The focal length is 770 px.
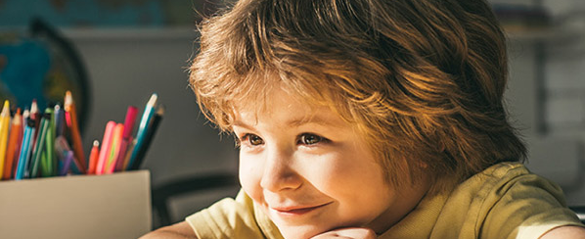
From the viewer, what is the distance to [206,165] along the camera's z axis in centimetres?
264

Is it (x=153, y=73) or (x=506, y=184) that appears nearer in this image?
(x=506, y=184)

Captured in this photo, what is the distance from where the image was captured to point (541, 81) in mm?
2578

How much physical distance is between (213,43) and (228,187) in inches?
75.6

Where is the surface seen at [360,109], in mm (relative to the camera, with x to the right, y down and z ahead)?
(46, -7, 534)

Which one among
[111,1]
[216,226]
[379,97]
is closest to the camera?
[379,97]

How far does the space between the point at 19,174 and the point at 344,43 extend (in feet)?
1.12

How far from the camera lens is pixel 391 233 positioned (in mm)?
606

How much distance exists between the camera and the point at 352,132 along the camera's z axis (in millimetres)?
544

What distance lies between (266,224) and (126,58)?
1877 millimetres

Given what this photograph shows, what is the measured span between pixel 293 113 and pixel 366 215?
10 cm

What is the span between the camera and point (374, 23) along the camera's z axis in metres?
0.54

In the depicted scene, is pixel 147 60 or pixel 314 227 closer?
pixel 314 227

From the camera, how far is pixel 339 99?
1.74 feet

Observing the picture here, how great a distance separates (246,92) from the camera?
560 mm

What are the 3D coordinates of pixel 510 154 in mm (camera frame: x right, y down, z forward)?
(178, 29, 645)

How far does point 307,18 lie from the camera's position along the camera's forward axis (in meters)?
0.54

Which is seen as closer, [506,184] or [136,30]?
[506,184]

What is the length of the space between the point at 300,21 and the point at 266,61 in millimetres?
37

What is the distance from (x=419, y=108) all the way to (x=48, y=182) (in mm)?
351

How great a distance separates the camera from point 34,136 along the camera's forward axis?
68 centimetres

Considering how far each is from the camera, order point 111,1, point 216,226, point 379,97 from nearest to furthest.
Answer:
point 379,97 → point 216,226 → point 111,1

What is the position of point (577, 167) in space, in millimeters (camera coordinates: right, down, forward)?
(882, 151, 2446)
